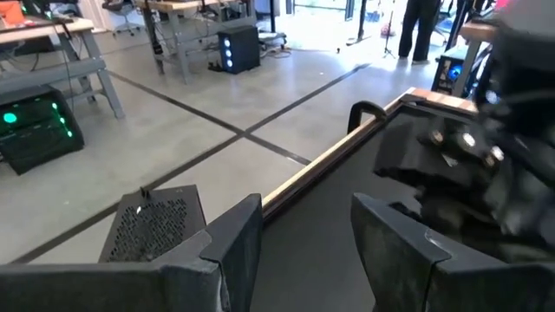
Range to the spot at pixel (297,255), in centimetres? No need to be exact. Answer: Close to 44 centimetres.
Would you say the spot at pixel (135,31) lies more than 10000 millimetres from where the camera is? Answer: Nope.
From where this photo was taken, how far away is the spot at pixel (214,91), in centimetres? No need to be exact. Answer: About 352 centimetres from the camera.
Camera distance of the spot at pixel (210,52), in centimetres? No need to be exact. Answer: Maybe 473 centimetres.
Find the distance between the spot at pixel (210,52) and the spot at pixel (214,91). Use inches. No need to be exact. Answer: Looks like 62 inches.
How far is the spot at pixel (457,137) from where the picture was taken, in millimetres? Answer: Roughly 178 millimetres.
